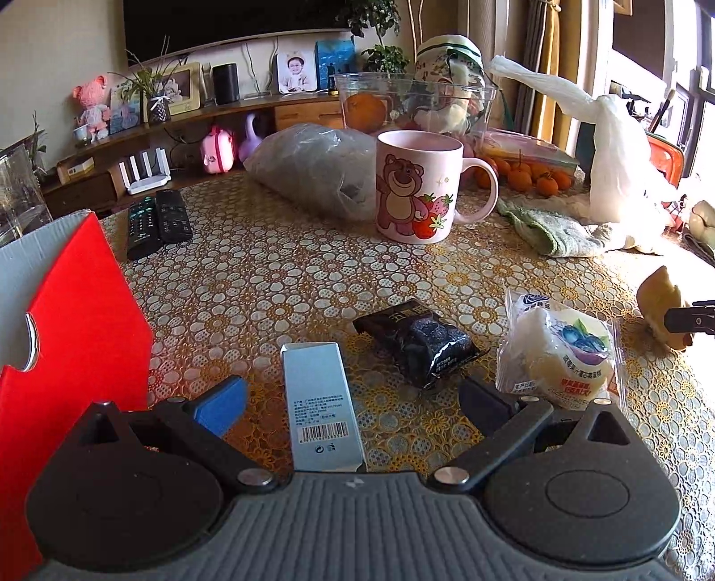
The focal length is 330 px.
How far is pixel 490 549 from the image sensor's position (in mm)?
40

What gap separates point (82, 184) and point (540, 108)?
86.85 inches

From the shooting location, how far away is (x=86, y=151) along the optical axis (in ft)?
3.759

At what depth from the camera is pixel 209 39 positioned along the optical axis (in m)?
1.149

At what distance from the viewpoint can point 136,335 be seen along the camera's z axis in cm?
19.1

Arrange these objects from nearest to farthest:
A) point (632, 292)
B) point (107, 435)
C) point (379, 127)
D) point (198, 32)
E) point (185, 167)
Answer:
1. point (107, 435)
2. point (632, 292)
3. point (379, 127)
4. point (198, 32)
5. point (185, 167)

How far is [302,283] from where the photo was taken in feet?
0.892

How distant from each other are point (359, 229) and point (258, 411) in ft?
0.709

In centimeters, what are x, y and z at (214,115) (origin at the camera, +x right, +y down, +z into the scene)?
(-61.8, -80.6, 123.1)

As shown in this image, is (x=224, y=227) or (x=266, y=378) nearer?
(x=266, y=378)

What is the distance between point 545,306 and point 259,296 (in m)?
0.208

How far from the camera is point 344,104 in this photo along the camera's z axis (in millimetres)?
409

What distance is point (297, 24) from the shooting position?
1199mm

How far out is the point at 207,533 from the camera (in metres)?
0.042

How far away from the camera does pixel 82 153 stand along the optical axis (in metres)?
1.143

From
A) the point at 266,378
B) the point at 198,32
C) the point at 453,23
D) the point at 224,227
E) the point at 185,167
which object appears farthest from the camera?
the point at 185,167

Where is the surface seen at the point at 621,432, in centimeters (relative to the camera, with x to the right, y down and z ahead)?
(7.0, 3.5, 6.1)

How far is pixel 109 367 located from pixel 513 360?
219 mm

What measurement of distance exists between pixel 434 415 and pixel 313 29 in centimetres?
174.8

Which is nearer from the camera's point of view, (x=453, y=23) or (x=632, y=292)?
(x=632, y=292)

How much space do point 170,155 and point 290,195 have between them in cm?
156.2

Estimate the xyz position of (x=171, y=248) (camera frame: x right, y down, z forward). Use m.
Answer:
(-0.197, -0.053, 0.322)

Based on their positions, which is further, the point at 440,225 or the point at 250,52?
the point at 250,52
